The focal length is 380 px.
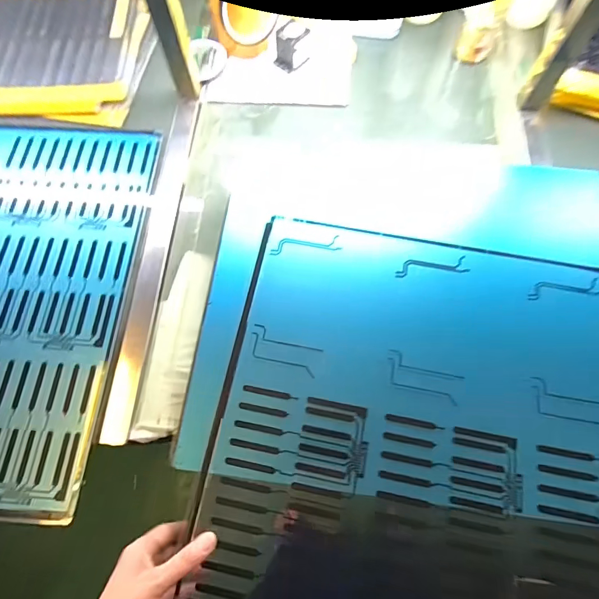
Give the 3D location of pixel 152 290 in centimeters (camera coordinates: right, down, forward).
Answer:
(-18.4, -1.1, 47.9)

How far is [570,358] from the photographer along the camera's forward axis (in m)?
0.440

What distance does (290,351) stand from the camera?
0.447 m

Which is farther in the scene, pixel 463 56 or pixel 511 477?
pixel 463 56

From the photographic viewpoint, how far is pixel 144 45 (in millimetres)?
622

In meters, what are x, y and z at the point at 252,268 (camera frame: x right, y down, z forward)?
(-0.060, -0.039, 0.481)

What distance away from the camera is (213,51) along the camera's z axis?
2.046 ft

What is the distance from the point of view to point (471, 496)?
39.3cm

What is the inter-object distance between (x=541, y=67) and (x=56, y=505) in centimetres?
80.2

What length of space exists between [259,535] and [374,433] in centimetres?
15.4

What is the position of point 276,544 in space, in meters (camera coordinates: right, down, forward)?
(-0.023, 0.241, 0.377)

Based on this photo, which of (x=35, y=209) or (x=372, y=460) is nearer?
(x=372, y=460)

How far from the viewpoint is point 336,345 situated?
0.444 meters

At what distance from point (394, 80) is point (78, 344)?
0.739m

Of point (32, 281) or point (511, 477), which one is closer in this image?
point (511, 477)

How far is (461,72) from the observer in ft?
2.146

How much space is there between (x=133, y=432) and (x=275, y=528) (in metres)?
0.184

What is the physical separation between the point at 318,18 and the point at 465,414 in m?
0.637

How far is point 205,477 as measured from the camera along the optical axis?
0.400m

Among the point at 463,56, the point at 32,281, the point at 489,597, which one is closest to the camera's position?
the point at 489,597

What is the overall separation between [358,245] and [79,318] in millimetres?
356

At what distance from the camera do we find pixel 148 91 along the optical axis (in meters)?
0.597

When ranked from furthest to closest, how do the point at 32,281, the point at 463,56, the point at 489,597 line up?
the point at 463,56 > the point at 32,281 > the point at 489,597
